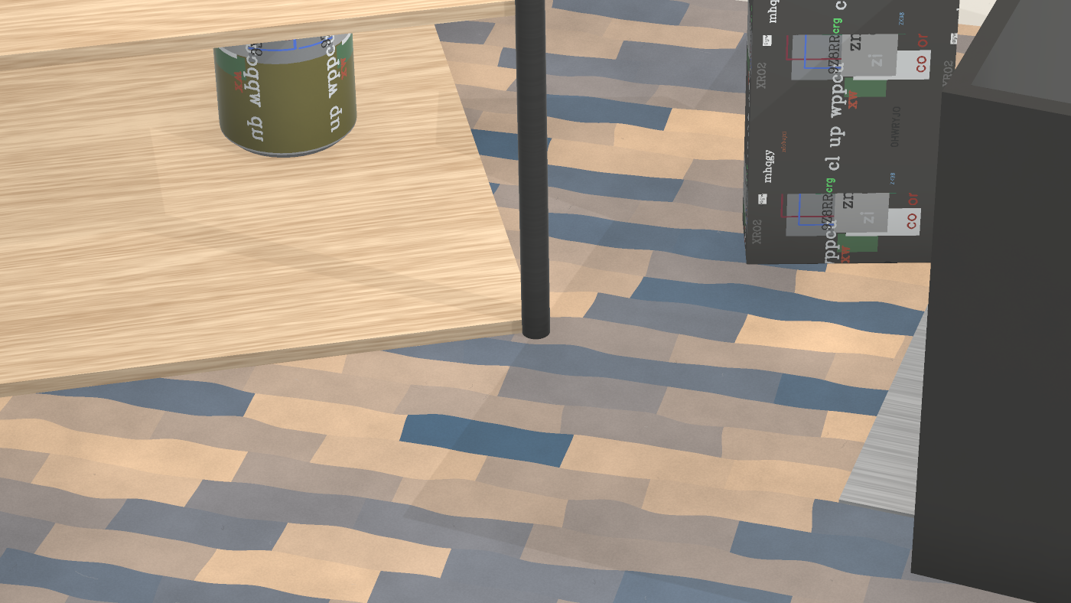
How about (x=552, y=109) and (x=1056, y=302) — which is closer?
(x=1056, y=302)

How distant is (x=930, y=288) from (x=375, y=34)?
50.1 centimetres

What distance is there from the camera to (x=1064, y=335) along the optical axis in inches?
46.17

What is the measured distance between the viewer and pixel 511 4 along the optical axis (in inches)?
51.58

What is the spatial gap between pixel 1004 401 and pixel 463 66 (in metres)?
0.477

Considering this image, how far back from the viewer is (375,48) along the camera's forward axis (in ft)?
5.246

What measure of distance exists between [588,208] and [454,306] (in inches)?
4.28

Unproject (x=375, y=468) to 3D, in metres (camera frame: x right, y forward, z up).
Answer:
(-0.066, 1.323, -0.069)

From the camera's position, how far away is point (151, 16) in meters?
1.303

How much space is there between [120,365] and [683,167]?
0.300 metres

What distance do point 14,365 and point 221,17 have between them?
0.188m

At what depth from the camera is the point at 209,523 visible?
50.96 inches

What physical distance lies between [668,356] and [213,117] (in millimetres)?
290

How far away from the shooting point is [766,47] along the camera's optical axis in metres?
1.380

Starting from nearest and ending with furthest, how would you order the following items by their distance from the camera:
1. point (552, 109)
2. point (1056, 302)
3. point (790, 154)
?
point (1056, 302)
point (790, 154)
point (552, 109)

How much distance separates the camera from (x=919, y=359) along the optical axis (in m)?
1.379

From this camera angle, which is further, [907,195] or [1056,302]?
[907,195]

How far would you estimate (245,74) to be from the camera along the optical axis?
4.882ft

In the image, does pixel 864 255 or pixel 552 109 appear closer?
pixel 864 255

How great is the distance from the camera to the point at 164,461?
1329mm

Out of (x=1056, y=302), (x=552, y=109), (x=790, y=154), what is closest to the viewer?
(x=1056, y=302)

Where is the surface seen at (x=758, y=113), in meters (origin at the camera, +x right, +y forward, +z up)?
(0.098, 1.399, 0.082)

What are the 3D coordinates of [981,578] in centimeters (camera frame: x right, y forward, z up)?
(17.5, 124.9, -10.8)
